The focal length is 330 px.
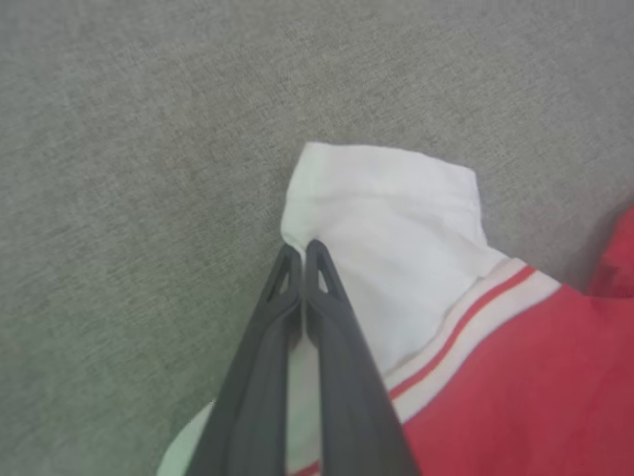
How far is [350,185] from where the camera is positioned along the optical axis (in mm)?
125

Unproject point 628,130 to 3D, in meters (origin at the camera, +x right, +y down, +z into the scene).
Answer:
(0.176, -0.060, 0.172)

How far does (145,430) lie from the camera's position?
0.11 meters

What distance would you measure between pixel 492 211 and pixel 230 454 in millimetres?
142

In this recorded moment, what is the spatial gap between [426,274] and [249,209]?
0.247ft

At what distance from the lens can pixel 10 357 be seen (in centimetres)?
10.6

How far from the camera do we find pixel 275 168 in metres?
0.13

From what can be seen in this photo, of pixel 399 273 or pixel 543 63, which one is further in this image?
pixel 543 63

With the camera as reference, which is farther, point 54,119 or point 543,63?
point 543,63

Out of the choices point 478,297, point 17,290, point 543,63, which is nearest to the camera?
point 17,290

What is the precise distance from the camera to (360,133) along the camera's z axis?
0.453 feet

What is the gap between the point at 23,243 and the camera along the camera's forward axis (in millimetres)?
111

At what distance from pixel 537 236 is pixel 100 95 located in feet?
0.65

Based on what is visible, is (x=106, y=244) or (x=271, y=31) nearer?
(x=106, y=244)

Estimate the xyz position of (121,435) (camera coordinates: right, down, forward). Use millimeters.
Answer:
(-67, 68, 110)

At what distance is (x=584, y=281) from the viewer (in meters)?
0.15

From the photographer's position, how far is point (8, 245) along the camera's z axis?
0.11m

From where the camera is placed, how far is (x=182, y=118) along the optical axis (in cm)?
12.6

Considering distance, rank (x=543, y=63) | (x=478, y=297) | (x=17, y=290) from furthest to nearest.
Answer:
(x=543, y=63), (x=478, y=297), (x=17, y=290)

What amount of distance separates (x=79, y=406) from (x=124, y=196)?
7.5cm

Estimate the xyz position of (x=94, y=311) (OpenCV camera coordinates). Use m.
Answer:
(-0.078, 0.026, 0.112)

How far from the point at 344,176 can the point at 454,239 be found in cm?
5.4

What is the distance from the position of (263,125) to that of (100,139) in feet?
0.20
